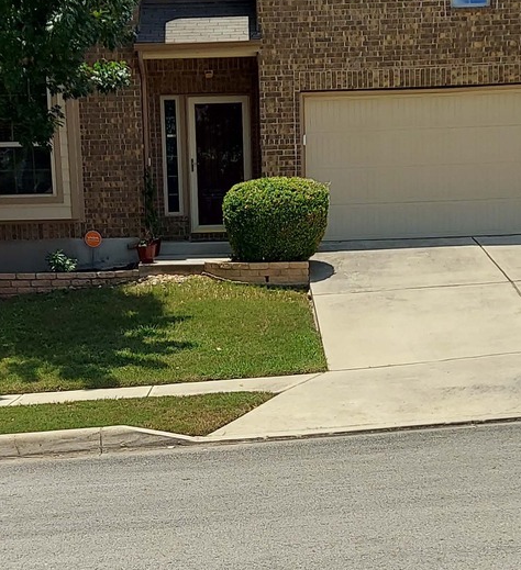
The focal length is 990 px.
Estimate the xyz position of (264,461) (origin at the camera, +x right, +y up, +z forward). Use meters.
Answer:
(0.03, -1.42, 7.87)

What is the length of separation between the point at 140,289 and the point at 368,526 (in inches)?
374

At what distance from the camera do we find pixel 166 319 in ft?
44.0

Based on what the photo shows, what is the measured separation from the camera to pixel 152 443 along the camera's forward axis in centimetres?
873

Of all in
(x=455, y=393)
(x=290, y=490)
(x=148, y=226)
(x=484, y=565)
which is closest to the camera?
(x=484, y=565)

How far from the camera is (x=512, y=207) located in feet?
58.0

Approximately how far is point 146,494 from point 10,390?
4268 millimetres

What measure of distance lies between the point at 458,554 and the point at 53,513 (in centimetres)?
286

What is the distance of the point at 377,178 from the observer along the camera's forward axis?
1761 centimetres

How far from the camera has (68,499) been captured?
278 inches

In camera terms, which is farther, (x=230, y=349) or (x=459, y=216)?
(x=459, y=216)

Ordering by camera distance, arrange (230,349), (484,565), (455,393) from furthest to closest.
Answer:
(230,349) > (455,393) > (484,565)

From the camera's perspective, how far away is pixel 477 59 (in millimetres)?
17277

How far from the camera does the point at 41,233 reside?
17.1 meters

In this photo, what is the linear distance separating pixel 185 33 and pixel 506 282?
702 cm

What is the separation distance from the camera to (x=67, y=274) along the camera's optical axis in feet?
51.3

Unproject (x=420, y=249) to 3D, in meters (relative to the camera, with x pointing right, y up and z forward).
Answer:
(2.66, 0.57, 16.63)

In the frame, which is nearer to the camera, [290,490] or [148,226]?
[290,490]

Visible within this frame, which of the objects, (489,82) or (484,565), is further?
(489,82)

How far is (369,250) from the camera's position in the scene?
16.7m

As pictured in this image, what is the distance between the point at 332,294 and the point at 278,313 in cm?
114

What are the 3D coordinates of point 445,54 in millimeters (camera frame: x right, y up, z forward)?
(3142, 3885, 17286)

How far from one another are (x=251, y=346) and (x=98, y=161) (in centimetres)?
642
